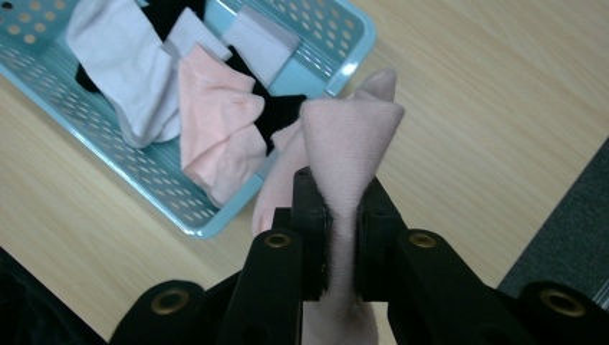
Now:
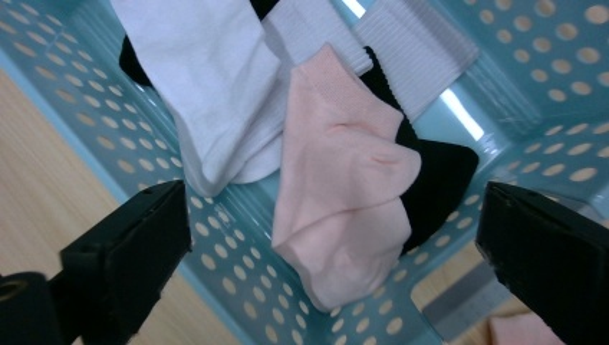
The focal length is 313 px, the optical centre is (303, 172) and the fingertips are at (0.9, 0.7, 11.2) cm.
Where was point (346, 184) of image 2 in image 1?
[221, 122]
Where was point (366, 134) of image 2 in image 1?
[229, 90]
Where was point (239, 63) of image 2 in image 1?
[149, 64]
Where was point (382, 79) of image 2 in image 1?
[241, 62]
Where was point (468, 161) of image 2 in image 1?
[300, 100]
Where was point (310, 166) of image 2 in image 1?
[197, 114]
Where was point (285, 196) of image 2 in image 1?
[184, 135]
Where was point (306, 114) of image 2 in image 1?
[190, 84]
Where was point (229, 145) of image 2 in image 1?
[147, 111]
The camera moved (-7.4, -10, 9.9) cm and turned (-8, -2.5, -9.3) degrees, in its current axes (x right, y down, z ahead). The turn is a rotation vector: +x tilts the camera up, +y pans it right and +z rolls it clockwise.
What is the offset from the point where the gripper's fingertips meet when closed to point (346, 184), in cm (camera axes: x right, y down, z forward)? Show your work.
Match in image 1: (221, 122)
Lens distortion: small
Corrected for the turn = (221, 122) rotated by (8, 2.5, 9.3) degrees = (246, 65)
Disparity in y = 65 - 184 = -119 px
Pixels from centre = 65 - 172 = -107 px
Depth = (focal length * move down - pixels from centre * move ahead) / disparity = (313 * (-10) - (-107) * 9.9) / (-119) = (-3130 - (-1059.3)) / (-119) = -2070.7 / (-119) = 17.4 cm
Right of the camera = (x - centre x) * depth / focal length = (346 - 303) * 17.4 / 313 = 2.4 cm
Down from the camera = (y - centre y) * depth / focal length = (184 - 172) * 17.4 / 313 = 0.7 cm
Offset = (right, down, depth) - fingertips = (2.4, 0.7, 17.4) - (0.9, 0.7, 11.2) = (1.5, 0.0, 6.2) cm
Between the fingers? no
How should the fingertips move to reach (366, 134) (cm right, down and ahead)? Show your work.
Match in image 1: (229, 90)
Lens distortion: small
Corrected for the turn = (229, 90) rotated by (8, 2.5, 9.3) degrees = (258, 32)
Disparity in x = 258 - 366 = -108 px
Pixels from centre = 258 - 303 = -45 px
Depth = (focal length * move right - pixels from centre * move ahead) / disparity = (313 * (-7.4) - (-45) * 9.9) / (-108) = (-2316.2 - (-445.5)) / (-108) = -1870.7 / (-108) = 17.3 cm
Right of the camera = (x - centre x) * depth / focal length = (366 - 303) * 17.3 / 313 = 3.5 cm
Down from the camera = (y - centre y) * depth / focal length = (134 - 172) * 17.3 / 313 = -2.1 cm
Offset = (right, down, depth) - fingertips = (3.5, -2.1, 17.3) - (0.9, 0.7, 11.2) = (2.6, -2.8, 6.1) cm
Between the fingers? no
